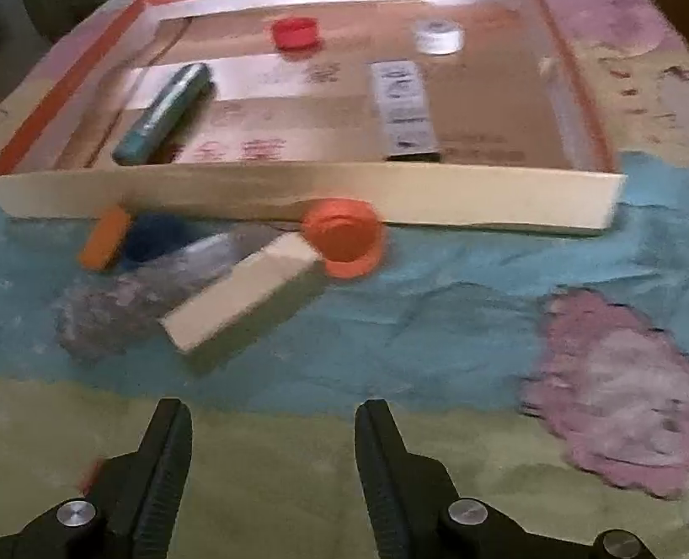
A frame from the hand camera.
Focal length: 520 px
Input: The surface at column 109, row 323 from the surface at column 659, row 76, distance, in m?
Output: My estimate is 0.335 m.
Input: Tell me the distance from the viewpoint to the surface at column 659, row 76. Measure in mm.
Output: 269 mm, roughly.
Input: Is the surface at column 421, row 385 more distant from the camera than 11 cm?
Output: yes
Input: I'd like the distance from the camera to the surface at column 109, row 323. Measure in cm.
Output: Approximately 17.5 cm.
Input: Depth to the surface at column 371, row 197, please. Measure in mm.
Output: I'd say 198 mm.
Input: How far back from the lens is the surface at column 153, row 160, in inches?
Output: It's about 10.0 in away.
